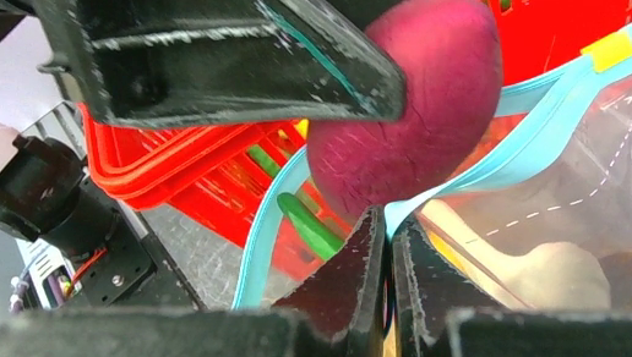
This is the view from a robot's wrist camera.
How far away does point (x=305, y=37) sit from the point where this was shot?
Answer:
around 5.0 in
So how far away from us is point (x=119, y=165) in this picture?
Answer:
around 11.5 in
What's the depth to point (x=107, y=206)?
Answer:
around 24.1 in
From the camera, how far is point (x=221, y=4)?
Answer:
around 5.3 in
